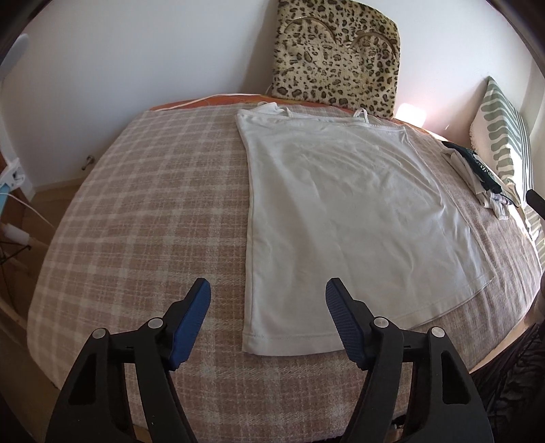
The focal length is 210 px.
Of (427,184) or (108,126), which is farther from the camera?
(108,126)

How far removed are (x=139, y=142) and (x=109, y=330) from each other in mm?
318

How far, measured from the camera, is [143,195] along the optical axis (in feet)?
0.736

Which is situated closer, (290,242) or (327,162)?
(290,242)

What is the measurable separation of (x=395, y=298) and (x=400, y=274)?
1.07 inches

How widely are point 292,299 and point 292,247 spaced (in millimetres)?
48

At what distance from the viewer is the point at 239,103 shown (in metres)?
0.418

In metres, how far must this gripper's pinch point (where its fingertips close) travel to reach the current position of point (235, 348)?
0.062

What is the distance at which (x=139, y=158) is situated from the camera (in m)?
0.273

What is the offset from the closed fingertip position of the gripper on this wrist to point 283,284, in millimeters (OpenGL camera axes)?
(12, -13, -36)

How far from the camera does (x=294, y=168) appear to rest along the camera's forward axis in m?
0.257

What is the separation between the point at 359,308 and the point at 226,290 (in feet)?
0.371

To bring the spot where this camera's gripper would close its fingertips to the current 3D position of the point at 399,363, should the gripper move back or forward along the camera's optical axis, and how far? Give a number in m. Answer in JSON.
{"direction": "back", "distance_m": 0.084}

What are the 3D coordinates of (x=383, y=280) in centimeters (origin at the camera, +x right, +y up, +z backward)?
(10.7, -5.2, -17.1)

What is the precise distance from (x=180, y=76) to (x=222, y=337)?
2.139 feet

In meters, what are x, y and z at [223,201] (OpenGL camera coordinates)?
(-0.049, 0.026, -0.223)

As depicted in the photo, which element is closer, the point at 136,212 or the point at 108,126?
the point at 136,212

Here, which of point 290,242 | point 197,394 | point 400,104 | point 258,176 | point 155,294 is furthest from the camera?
point 400,104

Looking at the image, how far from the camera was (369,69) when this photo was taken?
0.393 meters

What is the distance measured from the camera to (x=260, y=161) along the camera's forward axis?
0.850 ft

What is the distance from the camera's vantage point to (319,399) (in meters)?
0.111

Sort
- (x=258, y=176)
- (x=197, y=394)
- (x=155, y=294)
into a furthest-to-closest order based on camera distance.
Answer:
(x=258, y=176), (x=155, y=294), (x=197, y=394)

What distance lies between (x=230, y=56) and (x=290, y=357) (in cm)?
64.9

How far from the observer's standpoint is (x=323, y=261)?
0.595 feet

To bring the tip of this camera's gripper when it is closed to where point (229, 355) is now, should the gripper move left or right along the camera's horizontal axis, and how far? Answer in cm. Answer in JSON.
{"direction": "left", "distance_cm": 2.8}

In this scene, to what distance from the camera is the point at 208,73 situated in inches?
18.28

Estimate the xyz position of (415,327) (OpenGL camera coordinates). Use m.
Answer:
(0.135, -0.095, -0.141)
